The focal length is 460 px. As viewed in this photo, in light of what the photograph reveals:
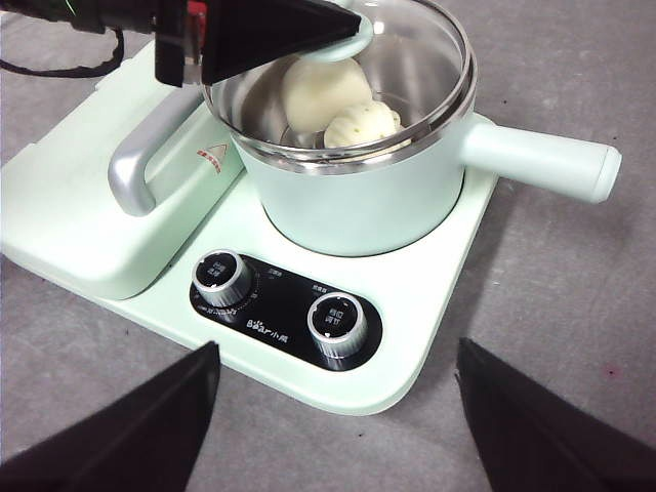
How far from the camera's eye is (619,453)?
7.1 cm

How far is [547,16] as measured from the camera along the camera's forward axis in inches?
20.79

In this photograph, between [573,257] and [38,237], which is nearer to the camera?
[38,237]

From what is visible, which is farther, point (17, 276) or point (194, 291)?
point (17, 276)

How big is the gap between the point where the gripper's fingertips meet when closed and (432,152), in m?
0.160

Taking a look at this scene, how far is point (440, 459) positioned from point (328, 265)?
13.7 cm

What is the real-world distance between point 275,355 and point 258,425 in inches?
2.55

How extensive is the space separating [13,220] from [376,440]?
0.966 ft

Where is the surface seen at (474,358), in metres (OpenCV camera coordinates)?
(0.032, 0.026, 0.106)

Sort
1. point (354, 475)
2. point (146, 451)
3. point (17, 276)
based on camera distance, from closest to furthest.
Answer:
1. point (146, 451)
2. point (354, 475)
3. point (17, 276)

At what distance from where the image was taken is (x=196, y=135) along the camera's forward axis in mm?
341

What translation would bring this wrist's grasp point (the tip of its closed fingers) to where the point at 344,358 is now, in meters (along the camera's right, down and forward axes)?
(0.004, 0.036, 0.143)

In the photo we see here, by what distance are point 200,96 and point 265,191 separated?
3.58 inches

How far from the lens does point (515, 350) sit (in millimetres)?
313

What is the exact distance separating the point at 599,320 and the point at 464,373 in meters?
0.252

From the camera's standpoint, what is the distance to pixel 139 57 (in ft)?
1.434

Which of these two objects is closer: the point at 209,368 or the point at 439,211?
the point at 209,368

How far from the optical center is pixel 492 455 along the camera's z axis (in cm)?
10.0

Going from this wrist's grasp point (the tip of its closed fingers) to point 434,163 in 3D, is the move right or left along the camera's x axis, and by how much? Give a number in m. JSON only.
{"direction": "right", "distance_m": 0.054}

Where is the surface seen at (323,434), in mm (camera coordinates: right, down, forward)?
(-8, 123, 299)

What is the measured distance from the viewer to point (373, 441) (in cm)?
29.2

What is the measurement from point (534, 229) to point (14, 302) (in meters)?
0.439

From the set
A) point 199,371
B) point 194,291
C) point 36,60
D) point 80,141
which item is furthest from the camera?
point 36,60

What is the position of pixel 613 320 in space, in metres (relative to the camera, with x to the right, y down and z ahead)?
(0.188, 0.051, 0.314)

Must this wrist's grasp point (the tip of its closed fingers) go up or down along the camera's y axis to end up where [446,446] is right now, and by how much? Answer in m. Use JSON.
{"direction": "down", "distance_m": 0.094}

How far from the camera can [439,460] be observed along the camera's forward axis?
280 mm

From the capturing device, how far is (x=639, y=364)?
29.5cm
